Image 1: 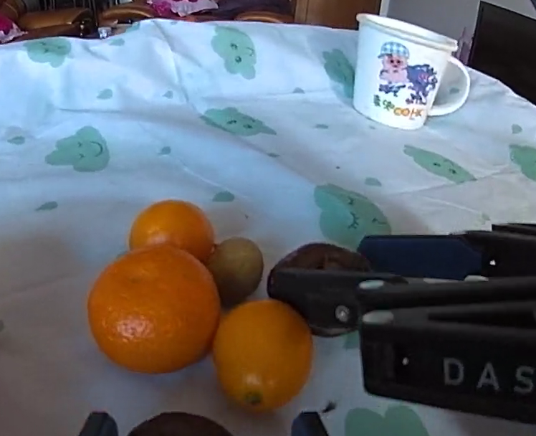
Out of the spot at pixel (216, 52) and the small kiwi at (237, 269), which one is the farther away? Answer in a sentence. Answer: The spot at pixel (216, 52) is farther.
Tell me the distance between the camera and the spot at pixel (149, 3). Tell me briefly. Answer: 3271 mm from the camera.
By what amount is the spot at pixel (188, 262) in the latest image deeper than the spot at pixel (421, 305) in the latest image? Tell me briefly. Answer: Close to 47 mm.
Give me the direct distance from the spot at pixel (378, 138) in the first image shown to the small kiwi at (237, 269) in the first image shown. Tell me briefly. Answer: Roughly 246 mm in a straight line.
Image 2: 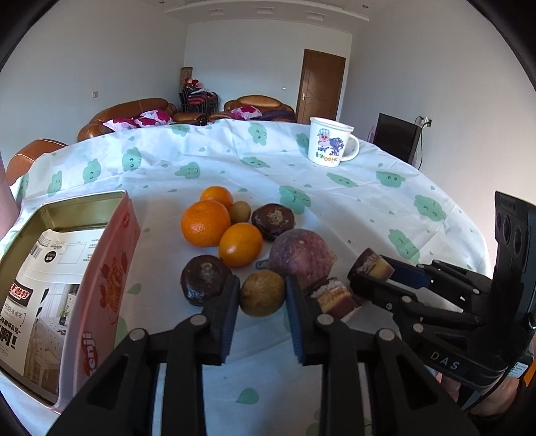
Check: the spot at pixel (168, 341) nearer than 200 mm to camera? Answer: yes
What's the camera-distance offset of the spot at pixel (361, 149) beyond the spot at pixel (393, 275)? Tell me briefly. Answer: 289 mm.
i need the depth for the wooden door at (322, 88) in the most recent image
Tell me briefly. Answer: Maybe 3410 mm.
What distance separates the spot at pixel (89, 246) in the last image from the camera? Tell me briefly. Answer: 163 mm.
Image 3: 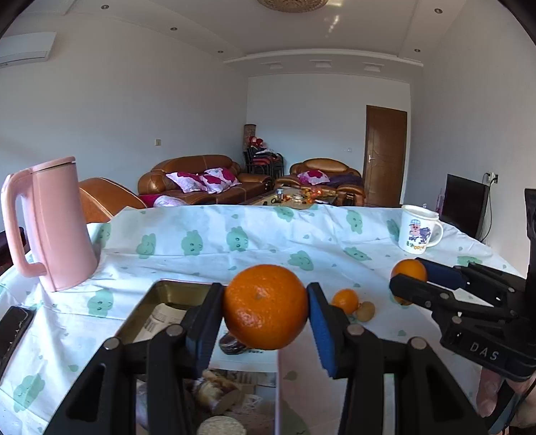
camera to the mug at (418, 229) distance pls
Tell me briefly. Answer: 407 mm or so.
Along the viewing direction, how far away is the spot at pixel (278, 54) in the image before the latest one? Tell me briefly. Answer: Maybe 3054 mm.
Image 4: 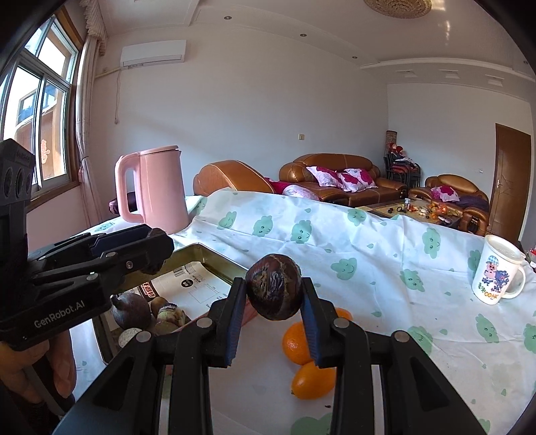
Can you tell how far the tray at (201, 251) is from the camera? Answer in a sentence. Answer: That's 328 mm.
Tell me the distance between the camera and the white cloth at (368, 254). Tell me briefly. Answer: Close to 357 mm.
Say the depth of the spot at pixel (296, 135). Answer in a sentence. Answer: It's roughly 2812 mm from the lens.
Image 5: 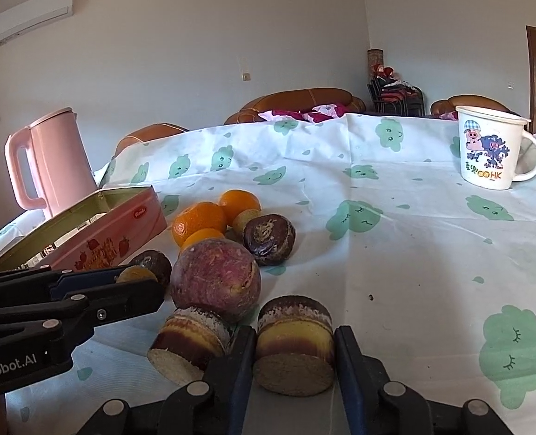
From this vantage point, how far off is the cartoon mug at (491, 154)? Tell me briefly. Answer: Around 260 mm.
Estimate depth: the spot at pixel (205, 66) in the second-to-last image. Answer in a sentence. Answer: I'd estimate 1868 mm.
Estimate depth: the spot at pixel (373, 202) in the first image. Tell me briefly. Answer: About 261 mm.
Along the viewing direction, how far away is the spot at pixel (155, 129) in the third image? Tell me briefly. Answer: Roughly 2545 mm.
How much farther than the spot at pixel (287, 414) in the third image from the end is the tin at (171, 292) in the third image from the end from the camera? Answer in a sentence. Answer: It's 119 mm farther away.
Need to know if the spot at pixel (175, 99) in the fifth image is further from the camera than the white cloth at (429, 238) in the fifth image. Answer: yes
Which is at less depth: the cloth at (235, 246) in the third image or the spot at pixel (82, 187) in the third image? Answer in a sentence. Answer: It looks like the cloth at (235, 246) in the third image is nearer.
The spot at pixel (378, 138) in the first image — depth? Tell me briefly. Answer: Looks like 374 mm.
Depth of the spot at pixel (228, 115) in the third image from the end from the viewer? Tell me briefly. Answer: Estimated at 4050 mm.
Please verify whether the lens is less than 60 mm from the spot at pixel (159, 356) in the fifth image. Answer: no
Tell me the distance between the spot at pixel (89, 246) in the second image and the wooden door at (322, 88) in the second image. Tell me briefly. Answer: 4642 mm or so.
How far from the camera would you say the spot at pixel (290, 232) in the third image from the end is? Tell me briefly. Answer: About 473 mm from the camera.
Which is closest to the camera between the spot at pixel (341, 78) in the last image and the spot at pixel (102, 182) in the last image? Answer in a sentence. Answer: The spot at pixel (102, 182) in the last image is closer.
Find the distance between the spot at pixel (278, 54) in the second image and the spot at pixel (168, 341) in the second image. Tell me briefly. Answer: Around 4725 mm.
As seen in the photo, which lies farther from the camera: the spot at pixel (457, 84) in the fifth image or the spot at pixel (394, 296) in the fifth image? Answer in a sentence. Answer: The farther one is the spot at pixel (457, 84) in the fifth image.
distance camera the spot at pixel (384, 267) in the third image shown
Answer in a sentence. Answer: The spot at pixel (384, 267) in the third image shown sits about 370 mm away.
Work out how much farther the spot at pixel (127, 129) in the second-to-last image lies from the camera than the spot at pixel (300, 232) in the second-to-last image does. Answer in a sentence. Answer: It's 1277 mm farther away.
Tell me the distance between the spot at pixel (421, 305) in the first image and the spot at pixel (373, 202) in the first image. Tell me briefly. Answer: ~163 mm
